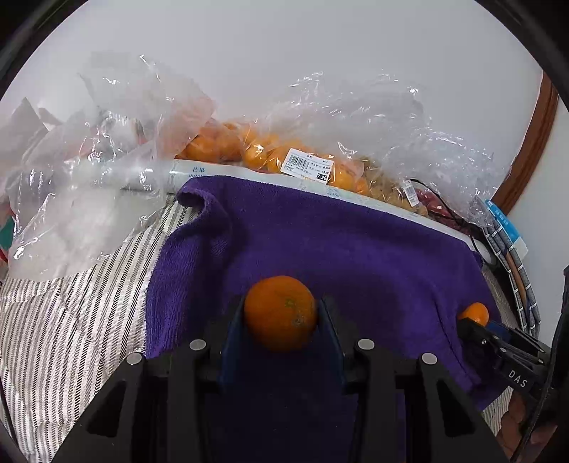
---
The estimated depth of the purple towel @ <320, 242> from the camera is 7.6 inches.
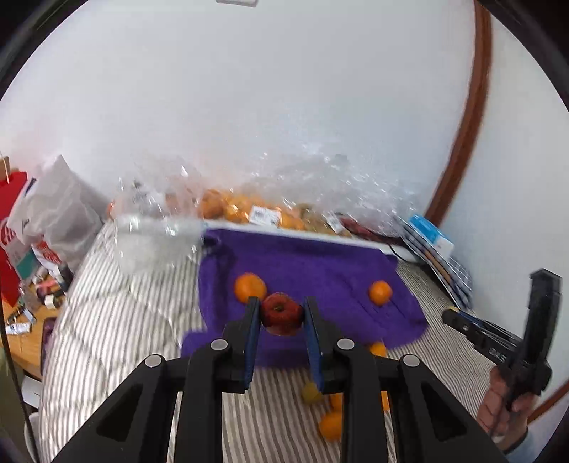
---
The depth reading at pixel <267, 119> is 16.2 inches.
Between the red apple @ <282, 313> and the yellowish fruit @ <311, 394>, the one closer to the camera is the red apple.
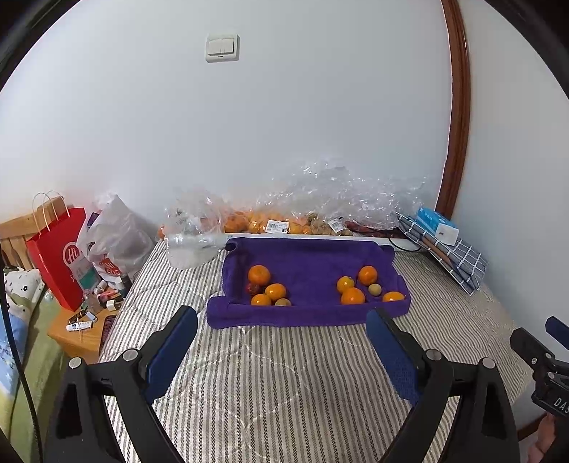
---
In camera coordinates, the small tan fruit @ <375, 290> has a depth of 15.0 inches.
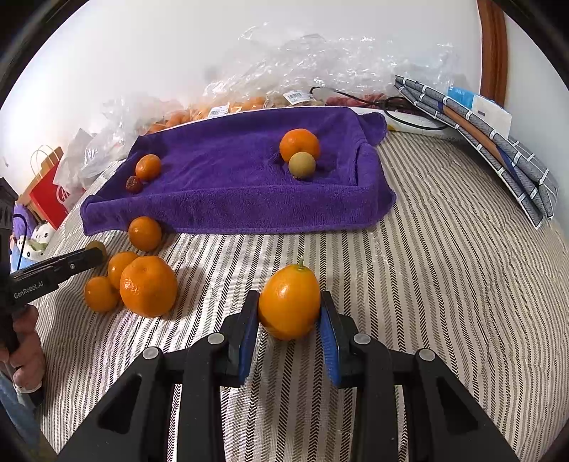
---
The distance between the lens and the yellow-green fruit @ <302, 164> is 7.1 inches.
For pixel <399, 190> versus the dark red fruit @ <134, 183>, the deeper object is the dark red fruit @ <134, 183>.
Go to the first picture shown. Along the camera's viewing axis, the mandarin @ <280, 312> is 4.0 inches out.
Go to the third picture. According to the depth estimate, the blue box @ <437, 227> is 20.5 inches from the camera.
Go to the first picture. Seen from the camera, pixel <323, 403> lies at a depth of 4.2 inches.
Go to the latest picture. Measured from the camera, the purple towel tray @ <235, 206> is 6.1 inches away.
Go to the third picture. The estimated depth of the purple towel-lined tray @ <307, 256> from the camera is 19.6 inches.
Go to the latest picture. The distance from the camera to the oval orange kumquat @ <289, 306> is 3.8 inches.
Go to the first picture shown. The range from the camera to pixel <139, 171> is 5.7 inches.
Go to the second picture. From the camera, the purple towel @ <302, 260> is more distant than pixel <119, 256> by 7.1 inches.
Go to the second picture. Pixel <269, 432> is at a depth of 6.2 inches.
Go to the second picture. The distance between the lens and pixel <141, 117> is 13.0 inches.
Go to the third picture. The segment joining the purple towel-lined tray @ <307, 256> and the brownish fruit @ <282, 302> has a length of 6.7 inches.
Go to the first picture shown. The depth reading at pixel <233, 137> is 9.9 inches.
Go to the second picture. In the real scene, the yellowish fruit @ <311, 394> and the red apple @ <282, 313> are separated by 5.7 inches, point to point.
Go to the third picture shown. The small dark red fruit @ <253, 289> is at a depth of 14.9 inches.
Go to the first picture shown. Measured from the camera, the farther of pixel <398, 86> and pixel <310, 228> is pixel <398, 86>.
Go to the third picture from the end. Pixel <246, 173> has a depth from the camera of 17.8 inches.
